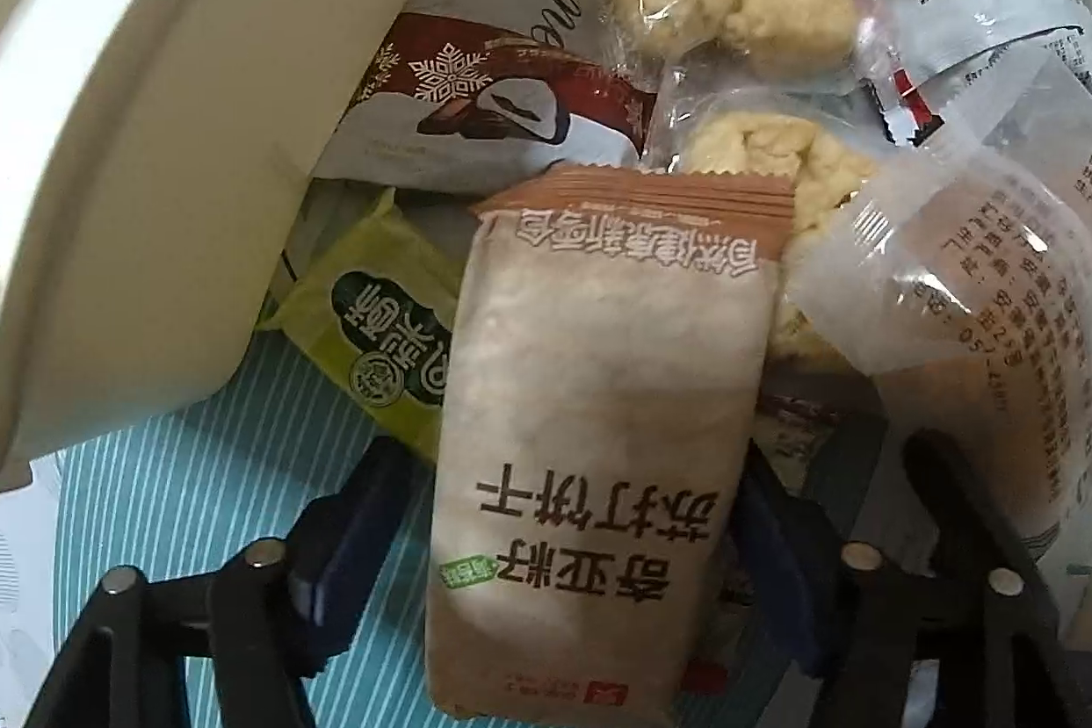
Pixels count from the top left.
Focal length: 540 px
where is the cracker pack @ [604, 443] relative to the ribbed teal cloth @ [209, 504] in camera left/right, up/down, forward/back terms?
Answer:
right: 9.9 centimetres, then up: 2.8 centimetres, then back: 2.4 centimetres
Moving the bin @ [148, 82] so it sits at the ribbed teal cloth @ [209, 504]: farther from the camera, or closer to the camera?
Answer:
farther
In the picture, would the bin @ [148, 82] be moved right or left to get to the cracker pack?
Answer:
right
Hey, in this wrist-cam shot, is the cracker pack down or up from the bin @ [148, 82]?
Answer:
down
